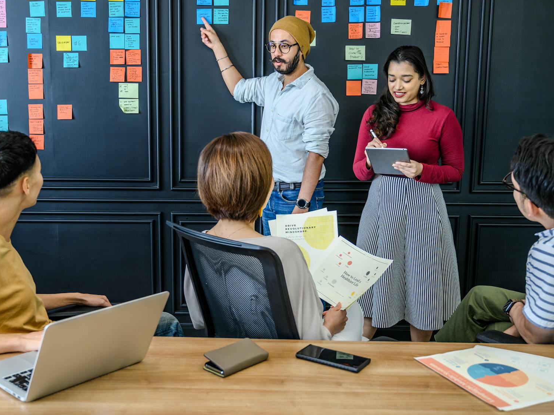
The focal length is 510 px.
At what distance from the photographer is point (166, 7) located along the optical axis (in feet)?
10.1

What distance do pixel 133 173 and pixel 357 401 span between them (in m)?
2.54

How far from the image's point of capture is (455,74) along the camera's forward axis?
3.17m

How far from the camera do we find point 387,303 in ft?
8.51

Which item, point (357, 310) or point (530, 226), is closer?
point (357, 310)

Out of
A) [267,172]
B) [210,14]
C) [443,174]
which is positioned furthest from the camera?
[210,14]

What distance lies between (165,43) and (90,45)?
0.47 metres

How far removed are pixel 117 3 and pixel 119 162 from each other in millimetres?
978

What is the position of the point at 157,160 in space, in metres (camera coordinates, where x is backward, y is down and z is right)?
(-3.19, -0.30, -0.76)

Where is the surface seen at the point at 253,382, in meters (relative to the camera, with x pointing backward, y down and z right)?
(-1.05, 0.36, -0.05)

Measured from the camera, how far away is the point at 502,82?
3.21 m

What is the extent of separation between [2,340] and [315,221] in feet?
3.67

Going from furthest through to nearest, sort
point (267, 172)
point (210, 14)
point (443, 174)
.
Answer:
point (210, 14) → point (443, 174) → point (267, 172)

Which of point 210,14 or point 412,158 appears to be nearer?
point 412,158

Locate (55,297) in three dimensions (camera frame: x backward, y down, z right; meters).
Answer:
(-1.70, 0.31, -0.75)

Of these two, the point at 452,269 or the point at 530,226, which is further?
the point at 530,226

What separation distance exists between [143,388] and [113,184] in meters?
2.38

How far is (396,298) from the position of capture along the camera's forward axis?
8.56ft

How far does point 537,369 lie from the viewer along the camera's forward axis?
1143 mm

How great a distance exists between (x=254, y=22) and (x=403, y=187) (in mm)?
1398

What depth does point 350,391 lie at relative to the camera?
1029 millimetres

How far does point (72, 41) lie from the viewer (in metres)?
3.09

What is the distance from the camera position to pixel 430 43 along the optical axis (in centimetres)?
315
